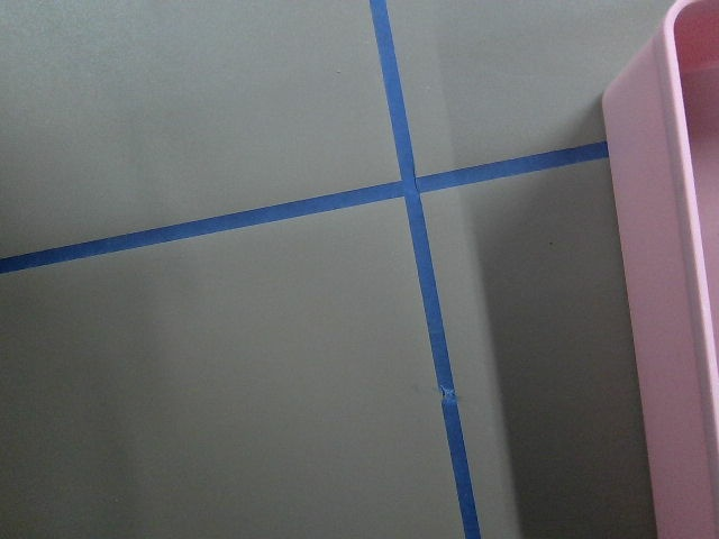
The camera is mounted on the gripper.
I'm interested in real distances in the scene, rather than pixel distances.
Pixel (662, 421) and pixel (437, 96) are 0.226 meters apart.
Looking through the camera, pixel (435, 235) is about 0.326 meters away.
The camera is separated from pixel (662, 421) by 0.285 meters.
